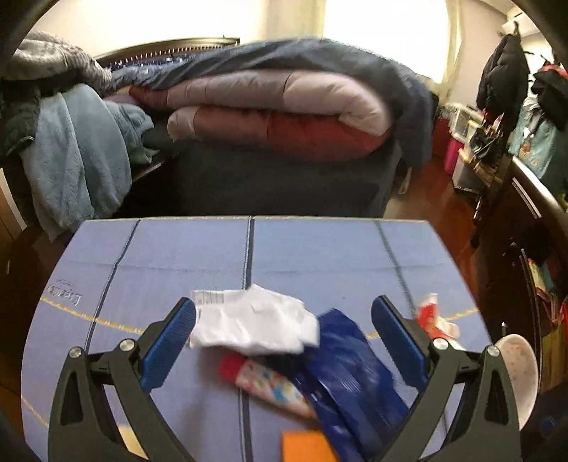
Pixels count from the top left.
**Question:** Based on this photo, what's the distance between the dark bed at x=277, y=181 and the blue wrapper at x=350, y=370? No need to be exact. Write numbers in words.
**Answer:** thirty-seven centimetres

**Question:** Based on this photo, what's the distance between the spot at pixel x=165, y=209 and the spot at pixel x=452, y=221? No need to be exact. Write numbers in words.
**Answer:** one hundred sixty-five centimetres

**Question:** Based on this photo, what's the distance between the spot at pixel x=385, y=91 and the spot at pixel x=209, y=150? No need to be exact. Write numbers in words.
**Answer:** forty-one centimetres

